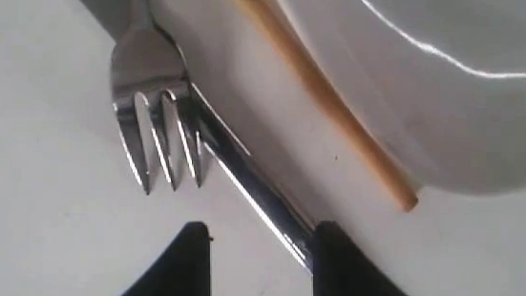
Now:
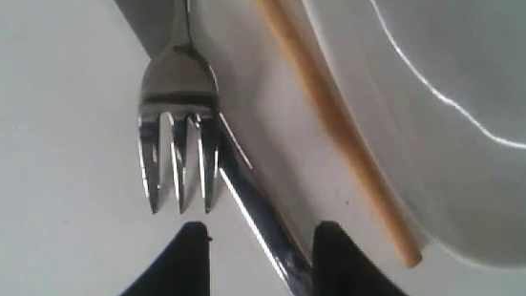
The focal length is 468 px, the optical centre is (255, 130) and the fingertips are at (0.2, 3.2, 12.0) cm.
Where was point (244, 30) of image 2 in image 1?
out of view
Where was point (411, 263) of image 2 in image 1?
[408, 206]
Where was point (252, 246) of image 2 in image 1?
[250, 215]
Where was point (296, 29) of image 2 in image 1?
out of view
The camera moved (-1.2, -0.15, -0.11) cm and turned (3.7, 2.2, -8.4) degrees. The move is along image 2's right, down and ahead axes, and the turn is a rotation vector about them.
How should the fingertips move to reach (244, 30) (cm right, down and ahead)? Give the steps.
In image 1: out of view, so can't triangulate
Depth ≈ 14.8 cm
Right of the camera = (x - centre x) × depth / focal length = (244 - 255) × 14.8 / 468 = -0.3 cm
Down from the camera = (y - centre y) × depth / focal length = (30 - 130) × 14.8 / 468 = -3.2 cm
Offset = (right, down, depth) - fingertips = (-0.3, -3.2, 14.8) - (0.2, 3.2, 12.0) = (-0.5, -6.4, 2.8) cm
Would closing now pinch that exact spot? no
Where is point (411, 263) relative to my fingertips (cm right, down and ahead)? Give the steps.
In image 1: (408, 206)
Lens distortion: small
With the camera's turn undone = (408, 206) rotated by (-3.7, -2.2, 8.4) degrees = (375, 257)
Shift in x = 375 - 411 = -36 px
Pixels from centre = 375 - 255 = 120 px
Depth = (focal length × move right - pixels from centre × move ahead) / shift = (468 × (-1.2) - 120 × (-0.11)) / (-36) = (-561.6 - (-13.2)) / (-36) = -548.4 / (-36) = 15.2 cm
Right of the camera = (x - centre x) × depth / focal length = (411 - 255) × 15.2 / 468 = 5.1 cm
Down from the camera = (y - centre y) × depth / focal length = (263 - 130) × 15.2 / 468 = 4.3 cm
Offset = (right, down, depth) - fingertips = (5.1, 4.3, 15.2) - (0.2, 3.2, 12.0) = (4.9, 1.1, 3.2) cm
Would closing now pinch that exact spot? no
